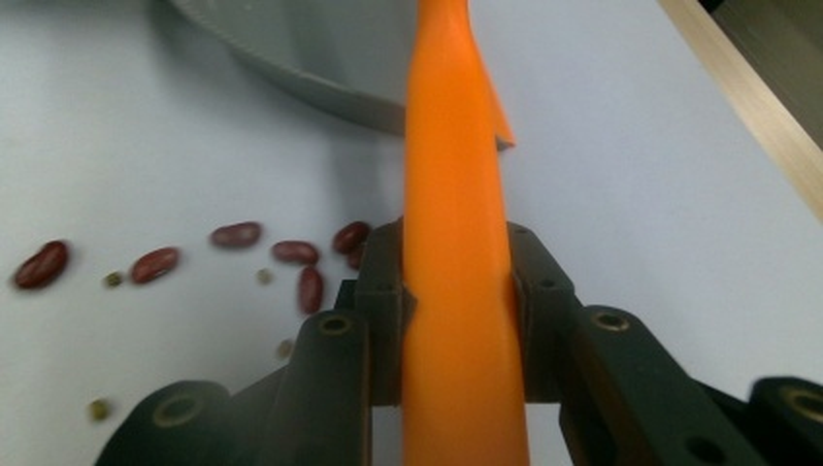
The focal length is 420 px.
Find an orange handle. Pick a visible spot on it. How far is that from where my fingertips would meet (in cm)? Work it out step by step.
Where the fingertips would meet: at (444, 256), depth ≈ 11.2 cm
Orange handle: at (464, 418), depth ≈ 6.9 cm
Forward = object depth - fingertip depth = 6.9 - 11.2 = -4.3 cm
Right of the fingertips ≈ 0.0 cm
Down from the fingertips ≈ 2.4 cm
Distance = √(forward² + right² + down²) = √((-4.3)² + 0.0² + 2.4²) = 4.9 cm
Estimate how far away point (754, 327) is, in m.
0.180
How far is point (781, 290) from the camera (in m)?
0.195
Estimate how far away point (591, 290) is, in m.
0.169
